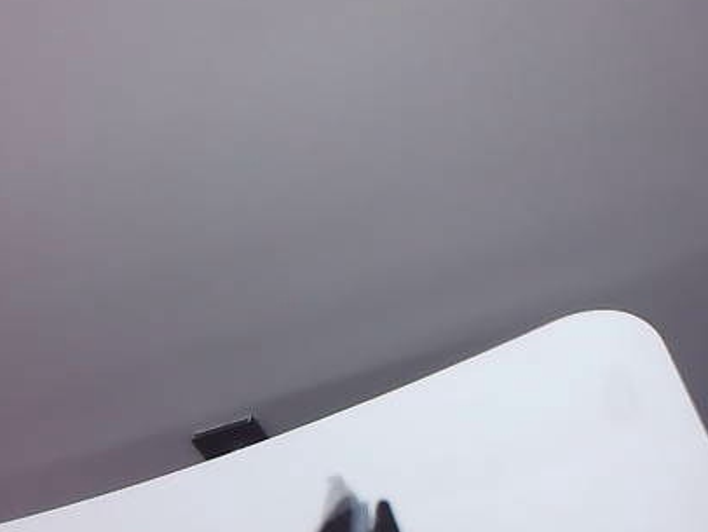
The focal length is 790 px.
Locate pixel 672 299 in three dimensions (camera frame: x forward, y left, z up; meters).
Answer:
(0.888, -0.366, -0.039)

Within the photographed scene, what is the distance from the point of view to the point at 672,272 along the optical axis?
2.842 feet

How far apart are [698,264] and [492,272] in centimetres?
23.2

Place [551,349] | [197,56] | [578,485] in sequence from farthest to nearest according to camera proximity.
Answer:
[197,56], [551,349], [578,485]

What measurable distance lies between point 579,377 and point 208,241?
0.49 m

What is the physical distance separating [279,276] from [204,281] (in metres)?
0.08

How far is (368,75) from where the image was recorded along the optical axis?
2.441 ft

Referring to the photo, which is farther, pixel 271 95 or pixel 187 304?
pixel 187 304

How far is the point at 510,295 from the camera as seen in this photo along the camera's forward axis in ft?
2.93

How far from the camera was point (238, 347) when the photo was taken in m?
0.95

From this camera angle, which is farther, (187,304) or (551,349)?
(187,304)

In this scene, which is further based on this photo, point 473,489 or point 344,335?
point 344,335

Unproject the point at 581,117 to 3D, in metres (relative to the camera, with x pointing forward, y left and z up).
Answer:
(0.759, -0.224, 0.146)

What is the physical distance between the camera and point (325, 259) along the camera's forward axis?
2.862 feet

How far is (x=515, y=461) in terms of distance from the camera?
451 mm

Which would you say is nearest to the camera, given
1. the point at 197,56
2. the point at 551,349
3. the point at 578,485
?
the point at 578,485

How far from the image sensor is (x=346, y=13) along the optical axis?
0.71 metres

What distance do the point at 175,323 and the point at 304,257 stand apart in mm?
175

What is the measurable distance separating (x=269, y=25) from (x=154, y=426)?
0.55 m

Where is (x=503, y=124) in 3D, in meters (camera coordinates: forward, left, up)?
(0.768, -0.147, 0.140)

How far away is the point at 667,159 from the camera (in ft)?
2.57

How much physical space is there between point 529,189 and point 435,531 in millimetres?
453

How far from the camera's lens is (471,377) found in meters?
0.52
